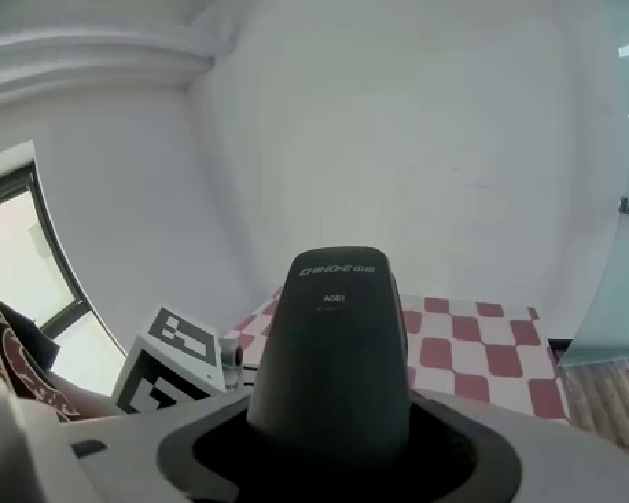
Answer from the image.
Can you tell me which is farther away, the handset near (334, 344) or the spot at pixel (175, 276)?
Probably the spot at pixel (175, 276).
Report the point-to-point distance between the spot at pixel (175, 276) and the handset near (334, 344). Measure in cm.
About 150.5 centimetres.
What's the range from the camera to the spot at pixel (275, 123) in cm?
About 108.6 centimetres from the camera.
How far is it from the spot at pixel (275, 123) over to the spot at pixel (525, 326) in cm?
Around 135.5 centimetres, point to point.
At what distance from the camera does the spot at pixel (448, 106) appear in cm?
It's about 70.8 centimetres away.
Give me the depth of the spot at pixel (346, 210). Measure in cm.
Around 111.5 centimetres.
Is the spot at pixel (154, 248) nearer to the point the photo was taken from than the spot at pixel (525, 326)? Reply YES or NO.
NO
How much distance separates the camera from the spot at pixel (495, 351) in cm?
Approximately 30.0 centimetres.
